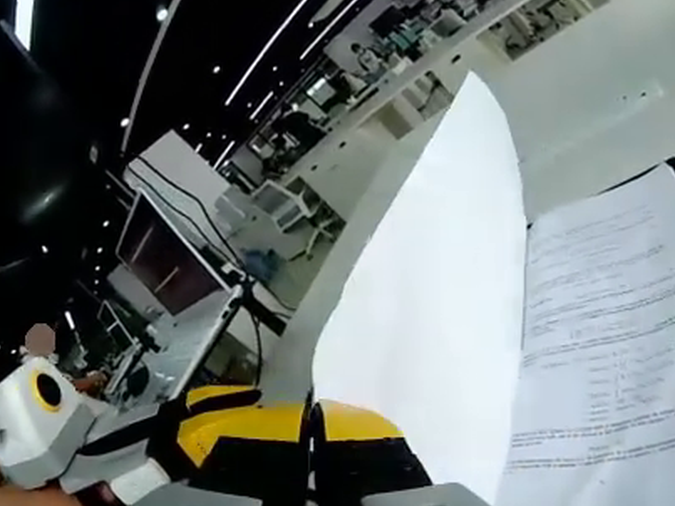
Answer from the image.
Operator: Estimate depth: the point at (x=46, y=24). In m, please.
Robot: approx. 1.49 m
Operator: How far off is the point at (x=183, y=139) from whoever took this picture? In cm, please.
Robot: approx. 456 cm
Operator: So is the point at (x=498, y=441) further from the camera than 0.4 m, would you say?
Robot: nope
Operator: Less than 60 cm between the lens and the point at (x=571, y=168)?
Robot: yep
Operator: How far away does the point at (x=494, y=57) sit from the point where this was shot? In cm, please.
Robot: approx. 196 cm
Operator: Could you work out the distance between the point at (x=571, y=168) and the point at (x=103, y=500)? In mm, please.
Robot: approx. 532 mm
